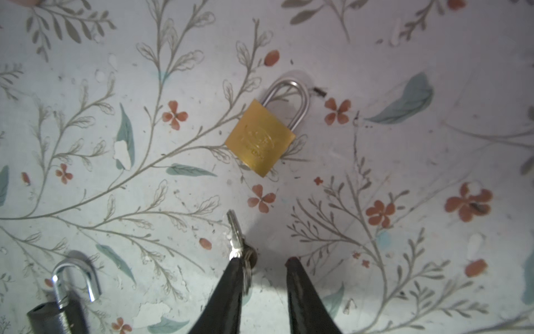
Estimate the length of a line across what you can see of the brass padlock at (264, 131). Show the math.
True size ≈ 4.4 cm
Opposite edges: (243, 162), (300, 82)
Size in the image = √((300 − 243)² + (162 − 82)²) = 98 px
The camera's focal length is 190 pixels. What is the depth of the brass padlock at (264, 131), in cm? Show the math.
Distance = focal length × true size ÷ size in the image = 190 × 4.4 ÷ 98 = 8.5 cm
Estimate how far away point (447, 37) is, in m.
0.076
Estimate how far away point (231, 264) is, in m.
0.087
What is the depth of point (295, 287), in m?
0.073
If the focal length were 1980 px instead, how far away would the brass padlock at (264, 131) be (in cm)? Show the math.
Distance = focal length × true size ÷ size in the image = 1980 × 4.4 ÷ 98 = 88.9 cm
